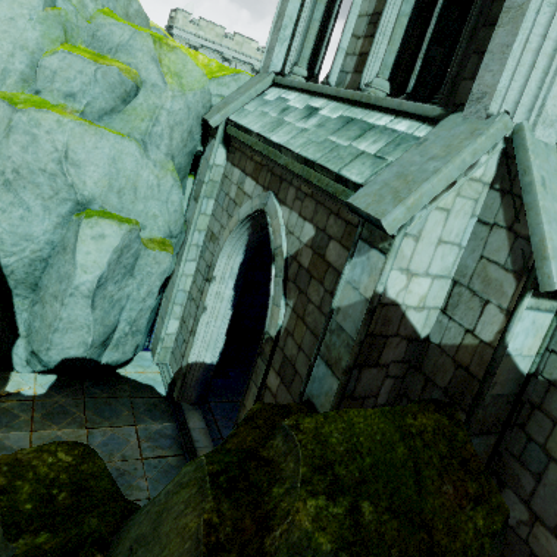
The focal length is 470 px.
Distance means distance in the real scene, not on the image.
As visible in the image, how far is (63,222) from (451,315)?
7.54m

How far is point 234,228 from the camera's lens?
9438 millimetres

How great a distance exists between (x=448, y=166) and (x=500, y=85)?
109 centimetres

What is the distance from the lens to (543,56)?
441 centimetres

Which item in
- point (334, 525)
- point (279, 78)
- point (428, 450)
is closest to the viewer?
point (334, 525)

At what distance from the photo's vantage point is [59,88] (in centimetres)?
927

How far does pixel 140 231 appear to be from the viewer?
9.73 metres

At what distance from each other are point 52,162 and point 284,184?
431 cm

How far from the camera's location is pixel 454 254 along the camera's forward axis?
5.20 metres

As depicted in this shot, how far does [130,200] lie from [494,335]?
7.70 meters

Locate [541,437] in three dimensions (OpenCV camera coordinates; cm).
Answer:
(284, 168, 495)

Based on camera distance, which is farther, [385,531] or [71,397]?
[71,397]

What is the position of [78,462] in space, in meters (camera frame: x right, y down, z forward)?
(-1.85, 1.70, 4.96)

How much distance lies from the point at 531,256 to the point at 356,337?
6.59ft

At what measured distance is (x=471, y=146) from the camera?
4.58 metres

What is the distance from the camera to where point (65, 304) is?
945 centimetres

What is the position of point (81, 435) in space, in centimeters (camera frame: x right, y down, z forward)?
(-363, 288, 980)

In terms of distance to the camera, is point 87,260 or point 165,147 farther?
point 165,147

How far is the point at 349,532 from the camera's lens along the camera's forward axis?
347 centimetres

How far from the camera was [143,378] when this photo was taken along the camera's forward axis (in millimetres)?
11945

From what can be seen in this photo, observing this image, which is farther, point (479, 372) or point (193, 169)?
point (193, 169)

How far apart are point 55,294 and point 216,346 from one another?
131 inches

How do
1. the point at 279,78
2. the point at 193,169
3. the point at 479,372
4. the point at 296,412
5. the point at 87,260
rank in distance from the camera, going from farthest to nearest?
1. the point at 193,169
2. the point at 279,78
3. the point at 87,260
4. the point at 296,412
5. the point at 479,372
